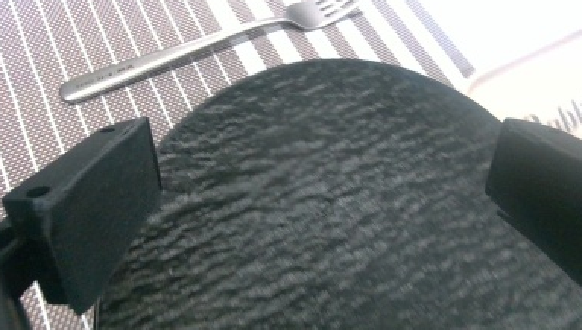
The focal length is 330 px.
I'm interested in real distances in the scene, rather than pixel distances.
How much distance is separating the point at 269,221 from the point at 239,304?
0.118ft

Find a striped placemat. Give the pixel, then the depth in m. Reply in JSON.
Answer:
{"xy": [26, 69], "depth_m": 0.179}

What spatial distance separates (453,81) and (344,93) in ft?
0.278

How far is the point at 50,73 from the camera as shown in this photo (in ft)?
0.589

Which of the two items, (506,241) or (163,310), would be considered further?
(506,241)

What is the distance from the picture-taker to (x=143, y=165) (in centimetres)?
8.0

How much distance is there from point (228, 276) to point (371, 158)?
3.36 inches

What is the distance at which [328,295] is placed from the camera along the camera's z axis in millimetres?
141

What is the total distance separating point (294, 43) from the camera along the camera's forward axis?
20.3 centimetres

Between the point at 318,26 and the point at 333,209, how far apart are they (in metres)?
0.122

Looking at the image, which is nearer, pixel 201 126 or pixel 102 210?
pixel 102 210

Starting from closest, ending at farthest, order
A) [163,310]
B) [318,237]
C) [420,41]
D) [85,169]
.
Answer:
[85,169] → [163,310] → [318,237] → [420,41]

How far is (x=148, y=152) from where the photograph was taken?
0.082 m

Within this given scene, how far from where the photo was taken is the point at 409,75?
0.172 m

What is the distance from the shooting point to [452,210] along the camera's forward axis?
156 millimetres

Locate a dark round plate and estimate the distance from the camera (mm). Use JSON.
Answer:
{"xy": [345, 228], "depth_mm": 151}

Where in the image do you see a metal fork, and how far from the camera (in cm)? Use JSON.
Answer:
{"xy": [208, 41], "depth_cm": 19.7}

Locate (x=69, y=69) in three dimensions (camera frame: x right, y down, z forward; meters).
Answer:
(-0.120, -0.052, 0.182)

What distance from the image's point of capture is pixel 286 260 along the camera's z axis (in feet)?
0.470

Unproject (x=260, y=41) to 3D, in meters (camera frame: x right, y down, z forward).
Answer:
(-0.018, -0.075, 0.201)
